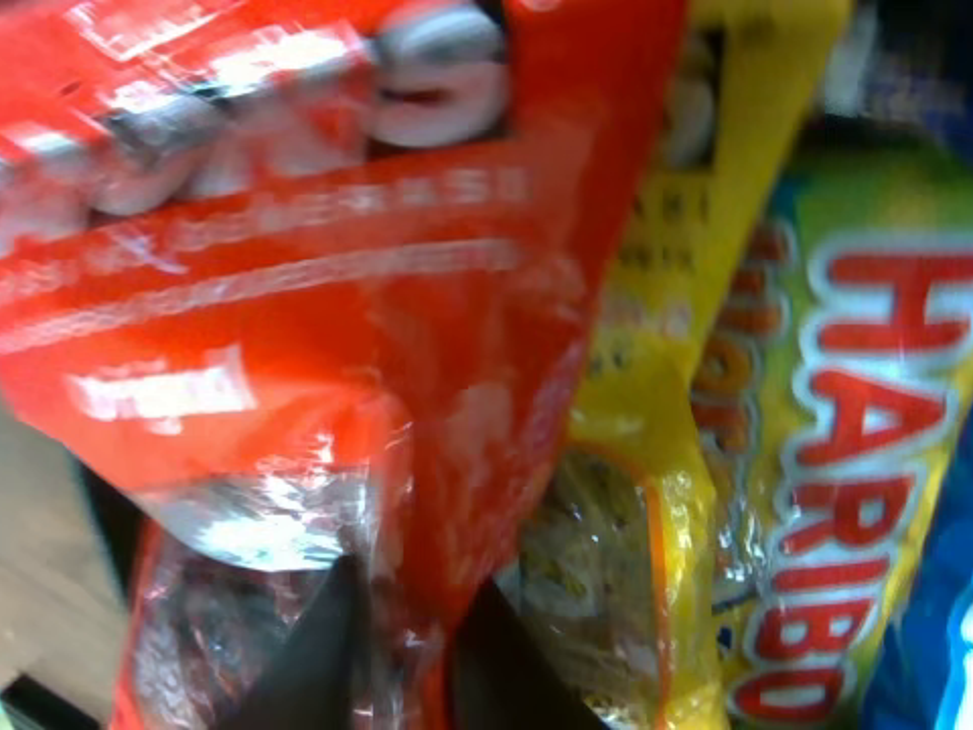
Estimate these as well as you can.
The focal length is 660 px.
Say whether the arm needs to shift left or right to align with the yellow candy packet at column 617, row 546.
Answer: Right
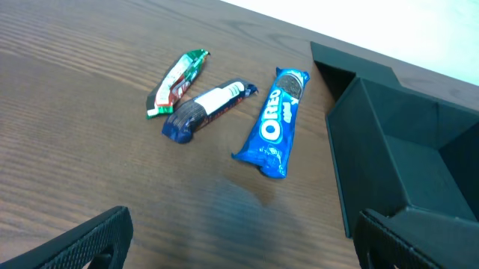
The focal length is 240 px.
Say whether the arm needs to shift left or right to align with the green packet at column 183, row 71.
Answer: Left
